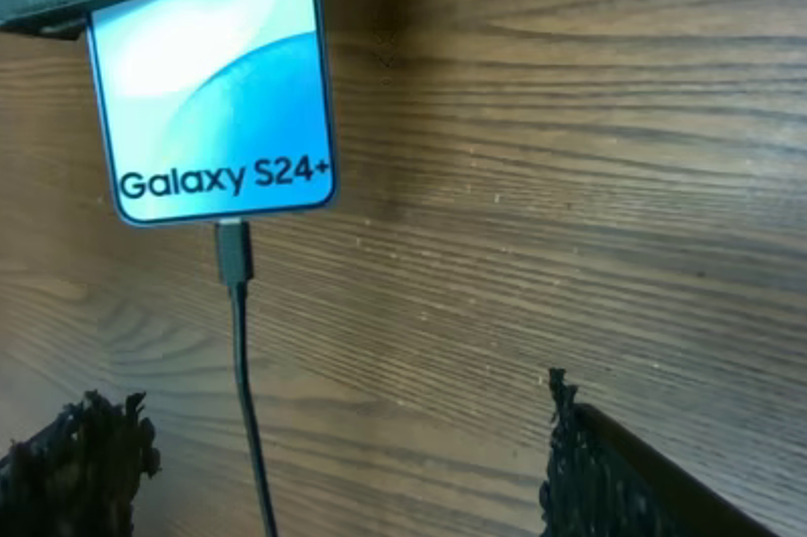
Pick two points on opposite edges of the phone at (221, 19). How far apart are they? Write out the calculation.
Physical span ≈ 7.4 cm
Endpoints: (89, 33), (319, 9)
Span in pixels = sqrt((319 - 89)^2 + (33 - 9)^2) = 231 px
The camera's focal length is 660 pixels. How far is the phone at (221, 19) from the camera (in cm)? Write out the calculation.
Depth = focal length * physical span / span in pixels = 660 * 7.4 / 231 = 21.1 cm
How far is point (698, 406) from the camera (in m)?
0.212
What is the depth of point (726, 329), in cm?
20.6
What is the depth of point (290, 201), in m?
0.215
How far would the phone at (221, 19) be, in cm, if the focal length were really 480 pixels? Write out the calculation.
Depth = focal length * physical span / span in pixels = 480 * 7.4 / 231 = 15.4 cm
